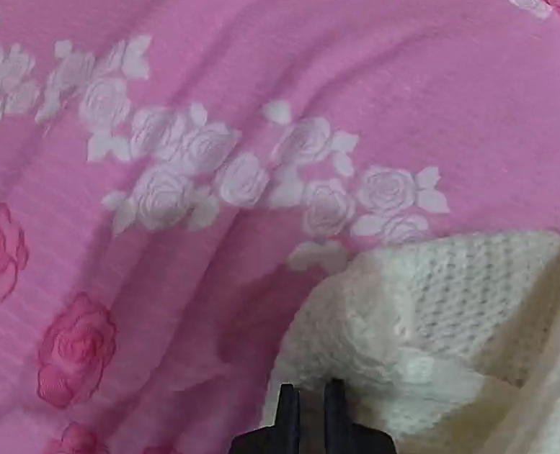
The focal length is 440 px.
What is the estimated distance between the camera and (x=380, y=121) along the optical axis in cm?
17.7

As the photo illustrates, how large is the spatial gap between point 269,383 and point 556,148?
171 millimetres

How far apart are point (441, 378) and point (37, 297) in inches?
5.34

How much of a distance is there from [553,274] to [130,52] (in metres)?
0.193

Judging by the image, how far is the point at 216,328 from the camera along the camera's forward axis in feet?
0.450

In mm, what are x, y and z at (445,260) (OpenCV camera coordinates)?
(56, 10, 143)

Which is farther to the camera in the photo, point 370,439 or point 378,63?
point 378,63

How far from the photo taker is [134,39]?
0.587 ft

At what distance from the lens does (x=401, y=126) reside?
0.177 meters

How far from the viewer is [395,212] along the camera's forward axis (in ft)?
0.522

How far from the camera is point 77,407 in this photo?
124 mm

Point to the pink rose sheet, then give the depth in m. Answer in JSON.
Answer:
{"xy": [167, 117], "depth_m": 0.168}

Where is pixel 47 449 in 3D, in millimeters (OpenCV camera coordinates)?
(-78, 70, 118)

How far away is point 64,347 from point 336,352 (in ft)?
0.295

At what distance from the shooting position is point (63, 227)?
148 millimetres

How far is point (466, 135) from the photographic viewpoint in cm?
17.9

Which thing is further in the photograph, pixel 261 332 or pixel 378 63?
pixel 378 63
